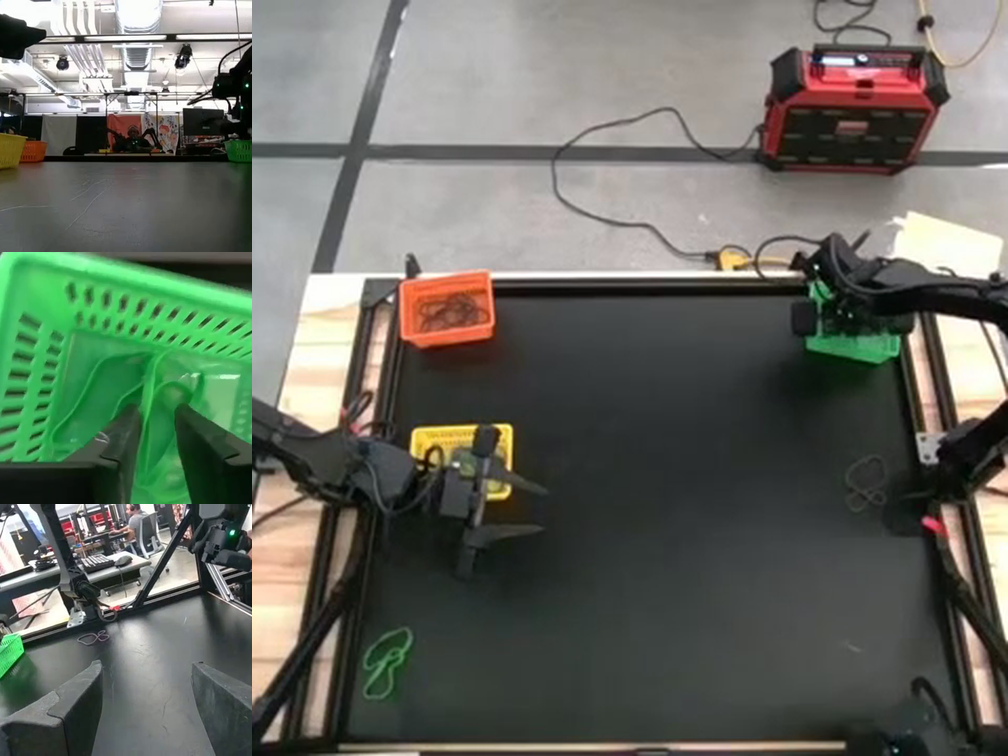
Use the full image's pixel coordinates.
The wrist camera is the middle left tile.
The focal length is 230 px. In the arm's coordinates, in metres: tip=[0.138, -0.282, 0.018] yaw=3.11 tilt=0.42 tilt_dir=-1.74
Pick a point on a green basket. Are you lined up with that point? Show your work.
Green basket: at (147, 372)
Going straight down, the gripper lands at: (155, 412)
Offset right in the picture ~ -0.005 m
Offset up in the picture ~ 0.023 m
Picture right, in the arm's axes = (cos(yaw), sin(yaw)) = (cos(3.11), sin(3.11)) = (-1.000, 0.032)
Picture up, in the arm's axes = (-sin(yaw), cos(yaw)) = (-0.032, -1.000)
Move = offset right * picture right + offset up * picture up = -0.005 * (-1.000, 0.032) + 0.023 * (-0.032, -1.000) = (0.004, -0.023) m
New position = tip + move = (0.138, -0.282) + (0.004, -0.023) = (0.142, -0.305) m
Length of the move = sqrt(0.004**2 + (-0.023)**2) = 0.023 m
Lined up (within 0.02 m)? 0.023 >= 0.02, so no
